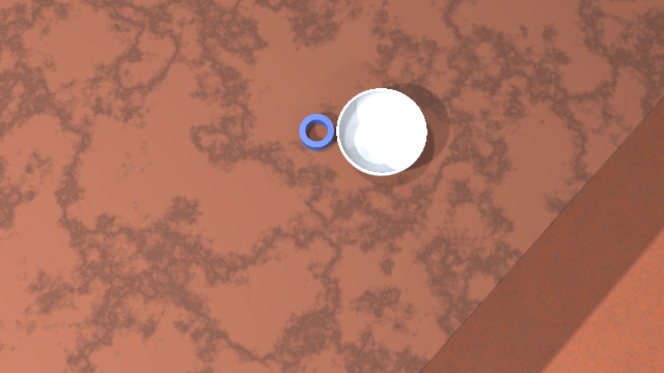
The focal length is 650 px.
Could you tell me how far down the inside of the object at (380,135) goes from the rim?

41 mm

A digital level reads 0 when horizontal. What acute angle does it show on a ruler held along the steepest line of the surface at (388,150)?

0°

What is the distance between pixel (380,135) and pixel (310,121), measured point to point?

100 mm

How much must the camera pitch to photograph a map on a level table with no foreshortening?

12°

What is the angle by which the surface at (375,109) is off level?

45°

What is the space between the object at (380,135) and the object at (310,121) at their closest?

11 mm

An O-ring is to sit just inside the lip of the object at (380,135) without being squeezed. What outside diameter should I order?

116 mm

